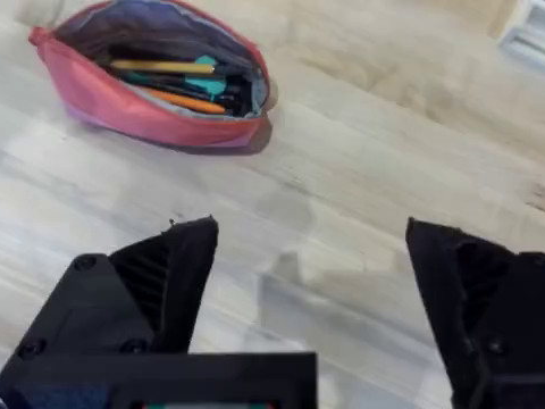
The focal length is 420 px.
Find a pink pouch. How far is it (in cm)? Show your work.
Location: (160, 24)
Edge pixels: (50, 73), (267, 73)
Size in pixels = 267 - 50 = 217 px
Real size ≈ 20.8 cm
Depth = focal length · real size / size in pixels = 420 · 20.8 / 217 = 40.3 cm
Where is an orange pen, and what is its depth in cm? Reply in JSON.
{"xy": [203, 103], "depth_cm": 42.1}
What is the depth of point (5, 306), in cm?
42.6
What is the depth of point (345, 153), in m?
0.45
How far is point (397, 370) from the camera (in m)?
0.42
